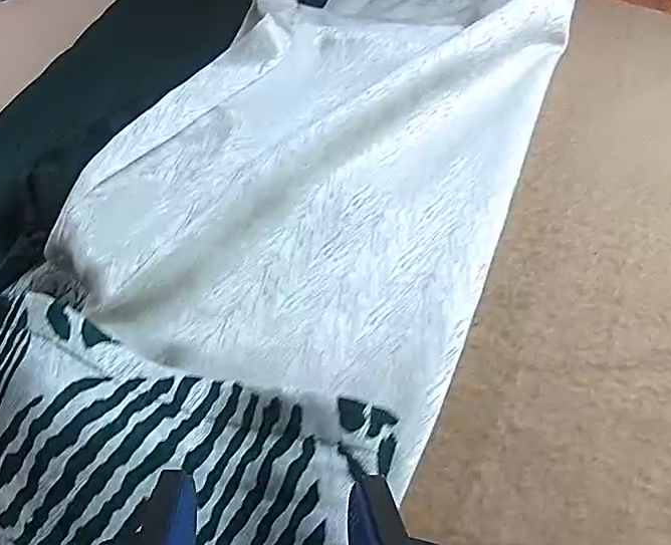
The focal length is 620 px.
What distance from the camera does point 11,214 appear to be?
23.6 centimetres

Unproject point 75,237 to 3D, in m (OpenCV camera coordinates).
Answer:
(-0.089, -0.013, 0.199)

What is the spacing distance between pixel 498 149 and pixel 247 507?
6.90 inches

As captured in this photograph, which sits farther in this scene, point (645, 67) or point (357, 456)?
point (645, 67)

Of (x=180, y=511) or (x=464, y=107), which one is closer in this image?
(x=180, y=511)

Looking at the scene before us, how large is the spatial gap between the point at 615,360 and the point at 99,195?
0.19 m

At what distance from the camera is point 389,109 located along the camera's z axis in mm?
259

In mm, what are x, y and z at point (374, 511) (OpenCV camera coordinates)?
(7, 41, 101)

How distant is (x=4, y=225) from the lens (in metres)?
0.23

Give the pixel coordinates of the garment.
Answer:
(258, 232)

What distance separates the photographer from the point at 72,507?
5.60 inches

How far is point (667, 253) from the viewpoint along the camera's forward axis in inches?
8.12

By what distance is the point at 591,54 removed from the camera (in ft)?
0.92

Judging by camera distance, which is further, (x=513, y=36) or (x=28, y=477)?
(x=513, y=36)

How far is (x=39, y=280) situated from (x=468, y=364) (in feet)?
0.49

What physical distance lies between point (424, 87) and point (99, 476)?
0.21m

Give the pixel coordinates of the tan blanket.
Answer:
(659, 382)

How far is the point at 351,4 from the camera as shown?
0.33 meters

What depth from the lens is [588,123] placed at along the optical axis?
25.2cm
